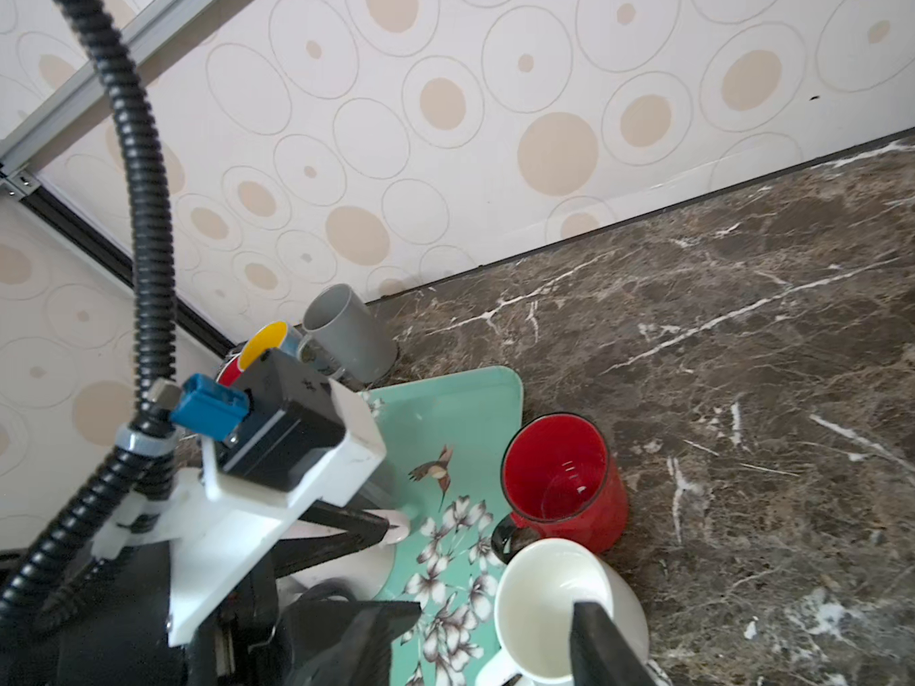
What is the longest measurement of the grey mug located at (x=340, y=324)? It measures roughly 13.6 centimeters.
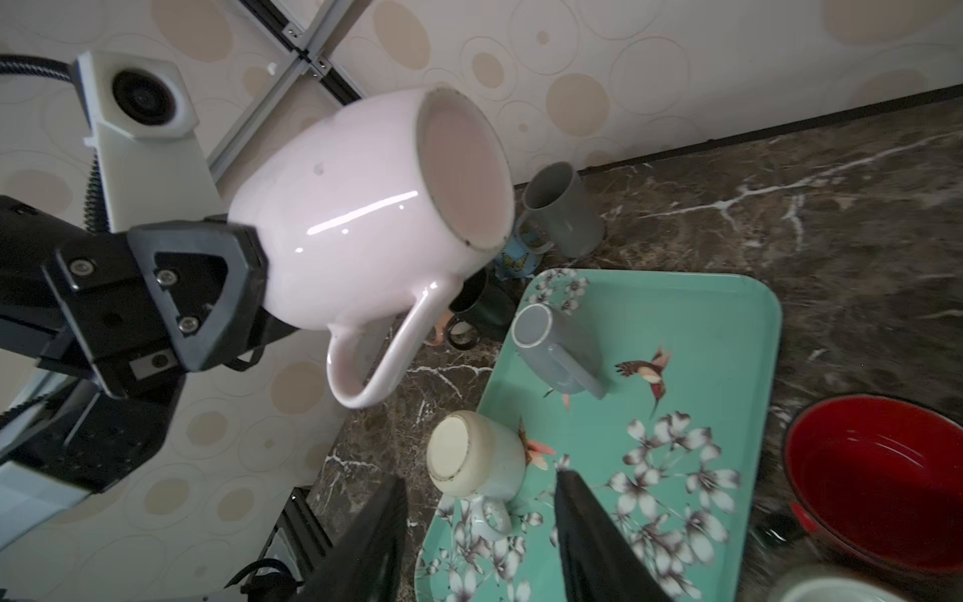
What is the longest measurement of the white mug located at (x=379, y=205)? It measures roughly 11.2 centimeters.
